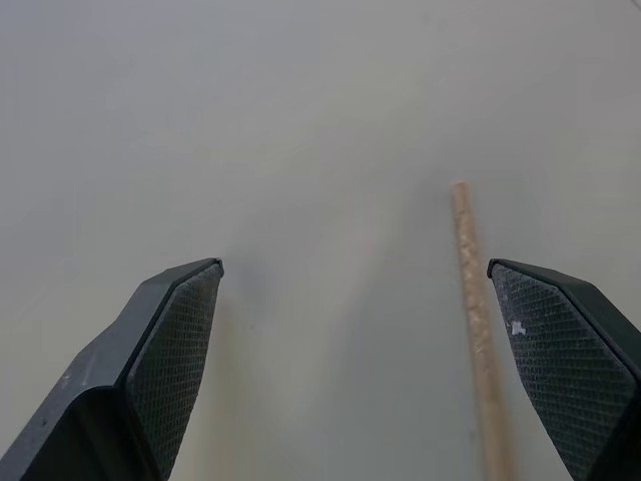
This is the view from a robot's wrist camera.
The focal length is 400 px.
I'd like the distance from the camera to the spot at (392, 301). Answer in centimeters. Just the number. 11.1
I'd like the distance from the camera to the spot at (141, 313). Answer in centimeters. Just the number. 6.7
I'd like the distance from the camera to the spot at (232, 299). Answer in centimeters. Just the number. 10.6
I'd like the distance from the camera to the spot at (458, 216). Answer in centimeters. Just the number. 11.9
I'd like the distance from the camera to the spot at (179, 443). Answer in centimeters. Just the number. 7.2
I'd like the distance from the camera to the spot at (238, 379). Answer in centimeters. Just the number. 10.1
